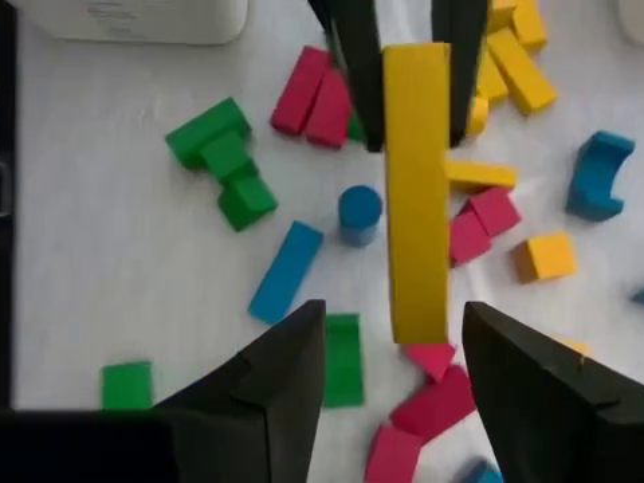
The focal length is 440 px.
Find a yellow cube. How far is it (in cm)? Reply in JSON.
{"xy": [546, 255], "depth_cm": 30.8}
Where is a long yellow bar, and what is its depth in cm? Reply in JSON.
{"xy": [419, 189], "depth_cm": 11.4}
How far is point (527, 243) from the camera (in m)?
0.311
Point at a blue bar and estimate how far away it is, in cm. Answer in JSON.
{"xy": [287, 270], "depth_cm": 31.9}
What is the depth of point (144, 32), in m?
0.358
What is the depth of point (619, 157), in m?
0.334
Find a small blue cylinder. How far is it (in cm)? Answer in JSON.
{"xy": [358, 212], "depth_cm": 28.1}
